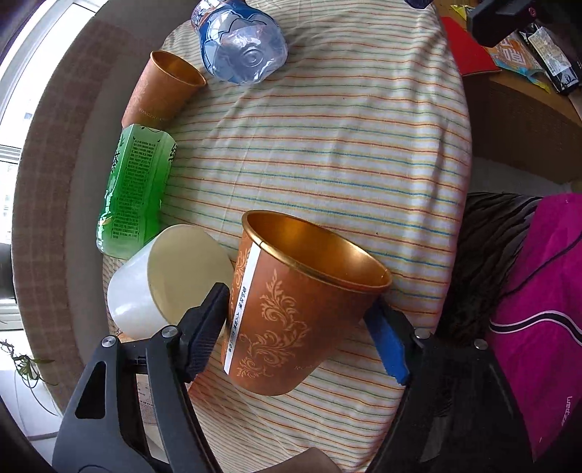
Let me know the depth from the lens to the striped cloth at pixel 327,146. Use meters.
0.137 m
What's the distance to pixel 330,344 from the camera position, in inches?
3.3 in
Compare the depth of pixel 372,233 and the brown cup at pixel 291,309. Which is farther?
pixel 372,233
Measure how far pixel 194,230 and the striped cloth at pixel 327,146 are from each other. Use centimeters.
10.4 cm
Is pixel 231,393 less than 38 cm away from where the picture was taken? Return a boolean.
true
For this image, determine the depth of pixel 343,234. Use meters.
0.131 m
